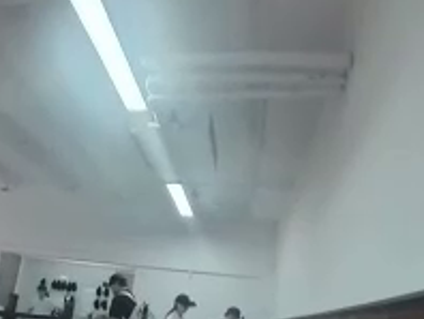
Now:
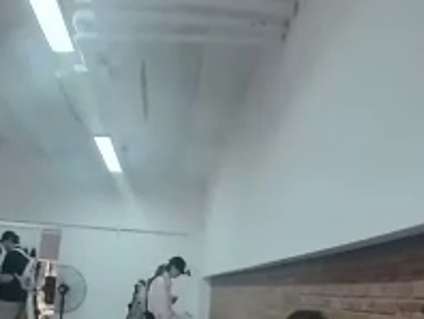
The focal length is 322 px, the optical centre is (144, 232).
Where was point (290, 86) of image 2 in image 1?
[351, 136]
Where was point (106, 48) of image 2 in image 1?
[175, 106]
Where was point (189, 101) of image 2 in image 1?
[257, 148]
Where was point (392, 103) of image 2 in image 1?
out of view
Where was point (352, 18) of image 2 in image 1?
[402, 73]
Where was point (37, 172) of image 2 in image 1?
[113, 216]
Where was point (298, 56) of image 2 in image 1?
[357, 107]
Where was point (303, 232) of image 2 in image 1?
[366, 281]
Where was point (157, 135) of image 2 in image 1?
[227, 181]
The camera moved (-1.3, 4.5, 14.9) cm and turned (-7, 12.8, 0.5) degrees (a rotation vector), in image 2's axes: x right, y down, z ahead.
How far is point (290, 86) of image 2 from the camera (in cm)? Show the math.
In image 1: (351, 136)
Lens distortion: too large to triangulate
Estimated depth ~ 169.7 cm
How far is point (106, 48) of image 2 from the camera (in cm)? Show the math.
In image 1: (175, 106)
Lens distortion: too large to triangulate
Estimated depth ~ 226.6 cm
